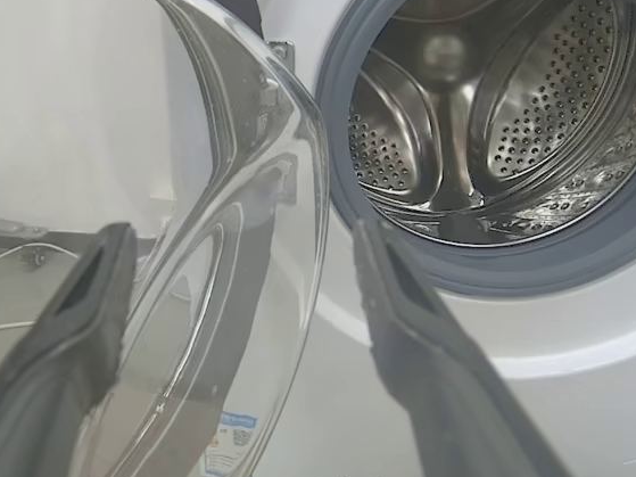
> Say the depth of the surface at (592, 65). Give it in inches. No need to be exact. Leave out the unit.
32
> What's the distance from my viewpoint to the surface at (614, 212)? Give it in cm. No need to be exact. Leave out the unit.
55
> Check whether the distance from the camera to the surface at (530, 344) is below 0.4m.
no
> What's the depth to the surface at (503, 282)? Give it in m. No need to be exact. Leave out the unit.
0.56
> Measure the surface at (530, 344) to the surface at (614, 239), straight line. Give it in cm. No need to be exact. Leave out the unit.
13
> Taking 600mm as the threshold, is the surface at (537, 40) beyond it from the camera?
yes
